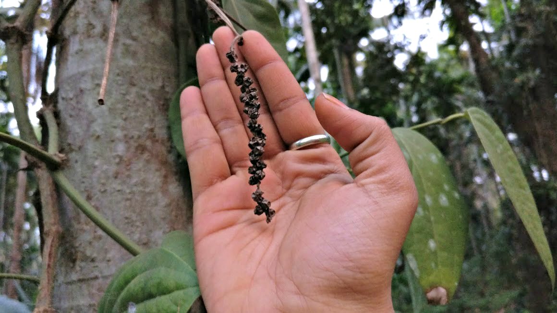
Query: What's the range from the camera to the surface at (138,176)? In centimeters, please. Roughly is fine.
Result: 33cm
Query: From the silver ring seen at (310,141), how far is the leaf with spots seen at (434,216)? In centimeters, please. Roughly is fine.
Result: 9cm
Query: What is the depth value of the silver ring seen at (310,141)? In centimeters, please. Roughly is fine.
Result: 34cm
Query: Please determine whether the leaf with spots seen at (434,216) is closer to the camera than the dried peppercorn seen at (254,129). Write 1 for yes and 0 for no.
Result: 0
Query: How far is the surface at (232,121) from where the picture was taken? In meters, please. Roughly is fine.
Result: 0.35m
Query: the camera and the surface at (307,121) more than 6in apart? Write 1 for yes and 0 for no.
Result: 1
